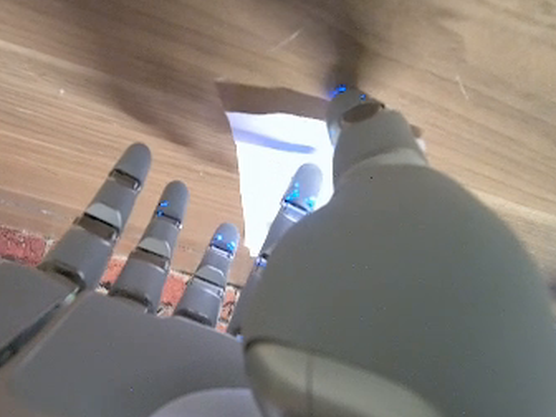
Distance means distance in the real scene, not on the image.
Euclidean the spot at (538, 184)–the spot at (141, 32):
6.9 in
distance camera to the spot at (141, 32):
4.9 in
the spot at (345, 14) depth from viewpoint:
4.4 in
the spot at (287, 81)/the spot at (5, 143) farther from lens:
the spot at (5, 143)
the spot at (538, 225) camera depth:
8.7 in
